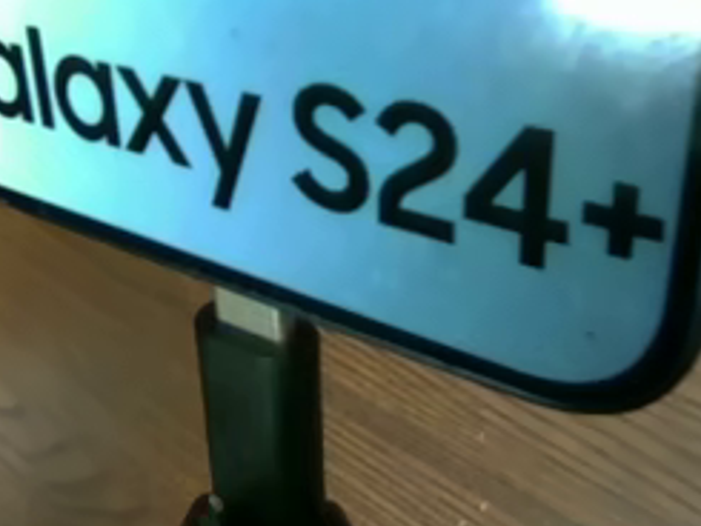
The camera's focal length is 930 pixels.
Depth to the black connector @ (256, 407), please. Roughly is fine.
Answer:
Roughly 9 centimetres.
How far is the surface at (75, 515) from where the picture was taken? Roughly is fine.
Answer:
The surface at (75, 515) sits about 43 centimetres away.
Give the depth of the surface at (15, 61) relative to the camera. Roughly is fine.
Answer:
The camera is 7 centimetres from the surface at (15, 61).
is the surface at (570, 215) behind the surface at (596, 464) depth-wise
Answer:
no
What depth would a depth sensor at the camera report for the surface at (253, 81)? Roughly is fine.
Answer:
Its depth is about 6 centimetres.
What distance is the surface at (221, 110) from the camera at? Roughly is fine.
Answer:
It's 6 centimetres away.
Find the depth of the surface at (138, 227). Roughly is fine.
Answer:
The camera is 7 centimetres from the surface at (138, 227).
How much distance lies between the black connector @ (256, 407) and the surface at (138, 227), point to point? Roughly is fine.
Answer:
I'd say 2 centimetres.
